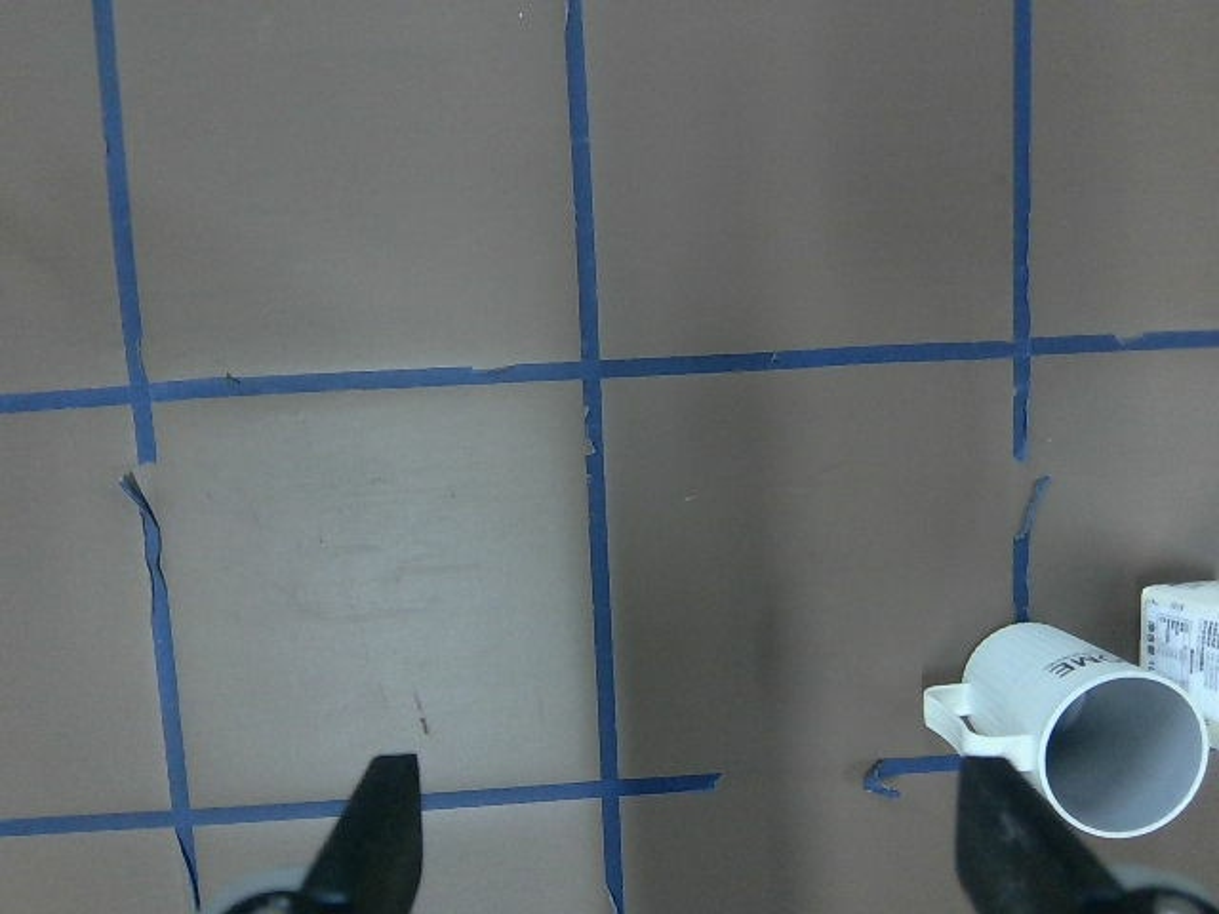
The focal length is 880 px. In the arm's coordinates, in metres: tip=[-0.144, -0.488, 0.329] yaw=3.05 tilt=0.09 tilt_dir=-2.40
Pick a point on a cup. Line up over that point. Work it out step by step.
Cup: pixel (1107, 737)
Where the gripper would land: (607, 535)
Error right in the picture ≈ 0.263 m
Error up in the picture ≈ -0.110 m
Picture right, in the arm's axes = (cos(yaw), sin(yaw)) = (cos(3.05), sin(3.05)) = (-0.996, 0.091)
Picture up, in the arm's axes = (-sin(yaw), cos(yaw)) = (-0.091, -0.996)
Move = error right × picture right + error up × picture up = 0.263 × (-0.996, 0.091) + (-0.110) × (-0.091, -0.996) = (-0.252, 0.133) m
Goal = tip + move = (-0.144, -0.488) + (-0.252, 0.133) = (-0.396, -0.355) m
Distance to move = √((-0.252)² + 0.133²) = 0.285 m
Lined up before moving (within 0.02 m)? 0.285 ≥ 0.02, so no
